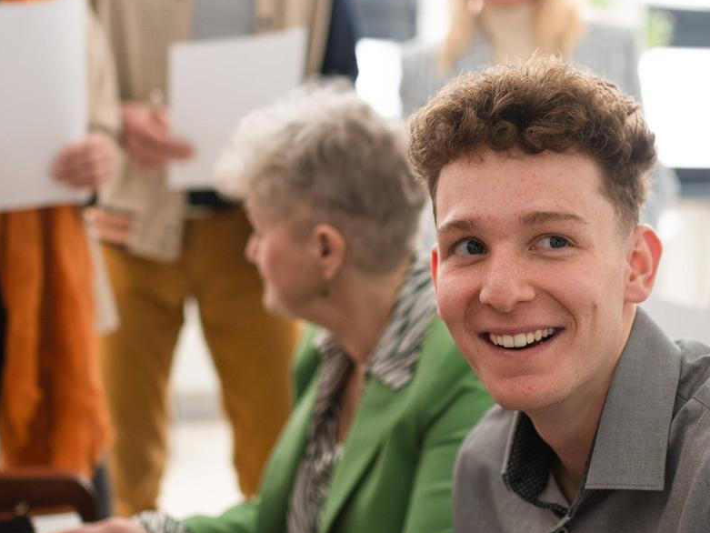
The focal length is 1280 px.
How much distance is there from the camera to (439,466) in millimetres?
1503

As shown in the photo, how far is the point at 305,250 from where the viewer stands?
1678mm

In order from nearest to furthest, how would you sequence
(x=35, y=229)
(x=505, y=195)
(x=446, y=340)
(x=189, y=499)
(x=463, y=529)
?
(x=505, y=195) → (x=463, y=529) → (x=446, y=340) → (x=35, y=229) → (x=189, y=499)

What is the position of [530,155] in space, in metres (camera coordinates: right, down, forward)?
(0.15, -0.09, 1.08)

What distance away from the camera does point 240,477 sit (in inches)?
107

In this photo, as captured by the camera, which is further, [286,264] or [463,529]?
[286,264]

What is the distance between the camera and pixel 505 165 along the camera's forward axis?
108cm

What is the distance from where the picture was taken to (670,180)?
3.26 meters

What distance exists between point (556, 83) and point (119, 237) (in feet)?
5.27

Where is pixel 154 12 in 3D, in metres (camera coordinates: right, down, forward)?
(-0.40, -0.51, 2.55)

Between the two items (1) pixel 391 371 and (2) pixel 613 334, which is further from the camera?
(1) pixel 391 371

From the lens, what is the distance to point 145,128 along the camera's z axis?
2427 mm

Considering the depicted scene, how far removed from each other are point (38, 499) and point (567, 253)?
1007 millimetres

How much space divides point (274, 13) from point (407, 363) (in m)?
1.20

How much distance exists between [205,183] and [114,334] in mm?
393

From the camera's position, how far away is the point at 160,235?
2538 millimetres

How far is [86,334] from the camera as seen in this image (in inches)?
84.9

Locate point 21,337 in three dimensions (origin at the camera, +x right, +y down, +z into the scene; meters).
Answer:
(-0.53, 0.11, 2.08)

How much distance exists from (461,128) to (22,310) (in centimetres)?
119

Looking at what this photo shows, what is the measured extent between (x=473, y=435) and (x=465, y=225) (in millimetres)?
294

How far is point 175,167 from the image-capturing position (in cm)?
245

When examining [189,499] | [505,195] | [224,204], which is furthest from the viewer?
[189,499]

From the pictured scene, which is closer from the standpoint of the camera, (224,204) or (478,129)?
(478,129)
